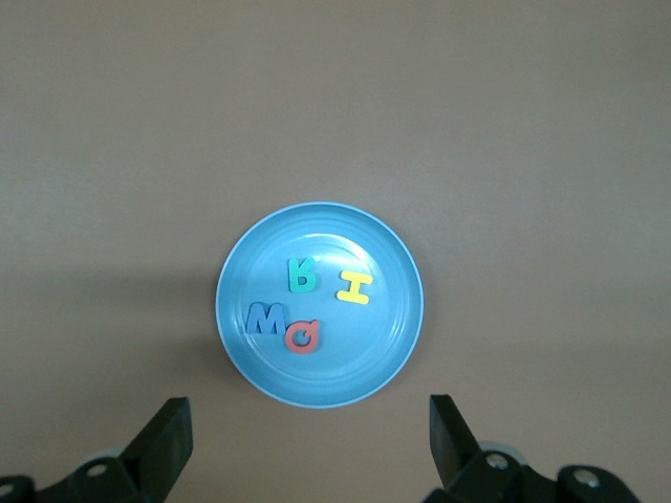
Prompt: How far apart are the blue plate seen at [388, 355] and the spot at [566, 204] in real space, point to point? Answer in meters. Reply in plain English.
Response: Straight-line distance, the blue plate seen at [388, 355] to the spot at [566, 204]: 0.24 m.

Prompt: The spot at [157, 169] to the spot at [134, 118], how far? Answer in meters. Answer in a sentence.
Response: The distance of the spot at [157, 169] from the spot at [134, 118] is about 0.05 m.

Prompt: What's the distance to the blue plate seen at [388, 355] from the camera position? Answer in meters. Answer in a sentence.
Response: Measured from the camera, the blue plate seen at [388, 355] is 0.40 m away.

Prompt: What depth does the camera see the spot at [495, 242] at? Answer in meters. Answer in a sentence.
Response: From the look of it, the spot at [495, 242] is 0.42 m from the camera.

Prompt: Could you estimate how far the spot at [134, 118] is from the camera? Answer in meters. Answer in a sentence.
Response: The spot at [134, 118] lies at roughly 0.40 m from the camera.

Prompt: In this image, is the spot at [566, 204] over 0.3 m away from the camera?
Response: yes

